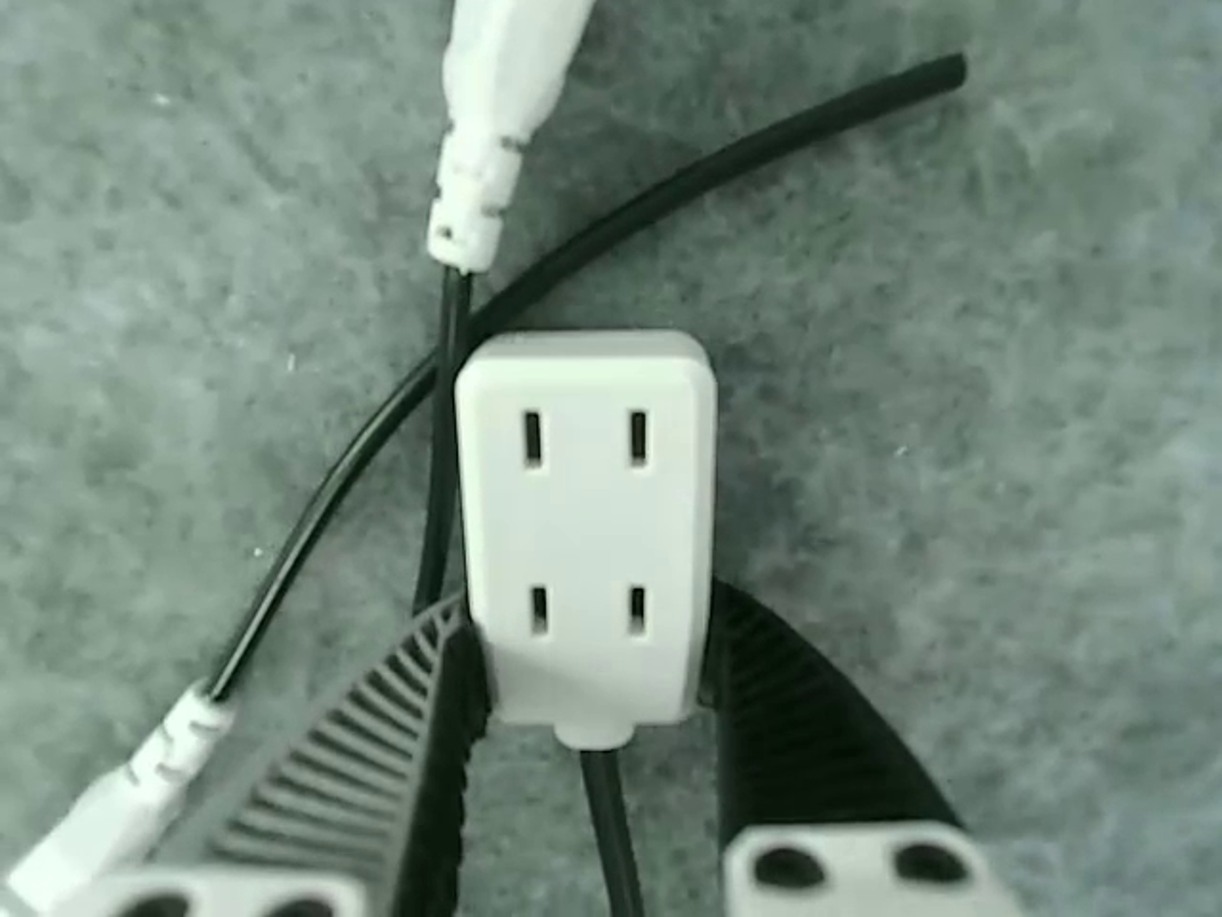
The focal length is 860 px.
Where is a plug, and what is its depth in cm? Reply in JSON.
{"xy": [587, 428], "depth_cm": 9.3}
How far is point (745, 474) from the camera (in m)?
0.121
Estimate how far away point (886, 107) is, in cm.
10.4
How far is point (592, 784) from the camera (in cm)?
12.2
